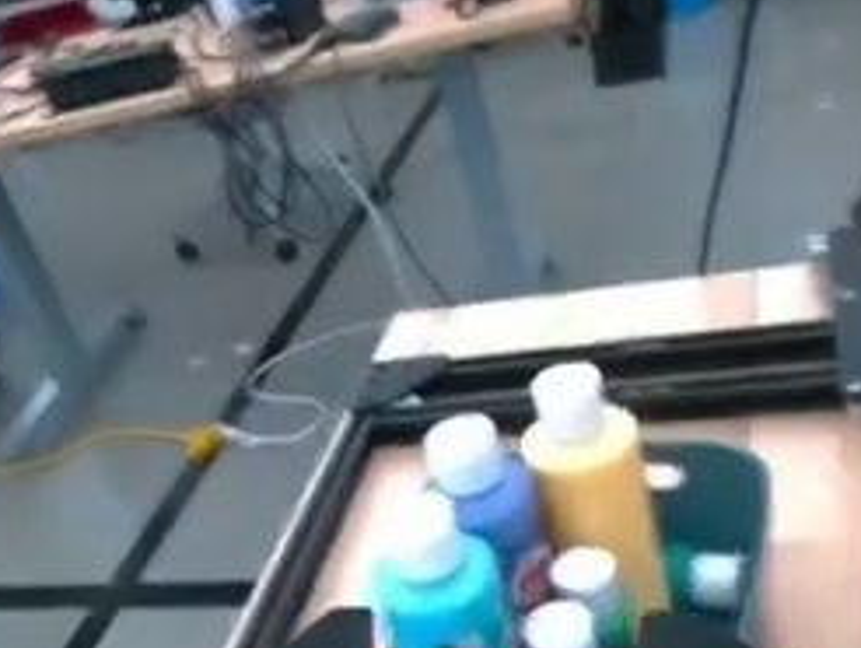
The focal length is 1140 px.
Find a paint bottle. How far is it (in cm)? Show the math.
Location: (582, 439)
Opposite edges: (542, 500), (645, 481)
Apparent size = sqrt((645 - 542)^2 + (500 - 481)^2) = 105 px
Physical size: about 4.2 cm
Depth = focal length * physical size / apparent size = 1140 * 4.2 / 105 = 45.6 cm
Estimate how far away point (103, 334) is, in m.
3.208
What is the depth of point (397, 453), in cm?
76.5
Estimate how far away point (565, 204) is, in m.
3.129
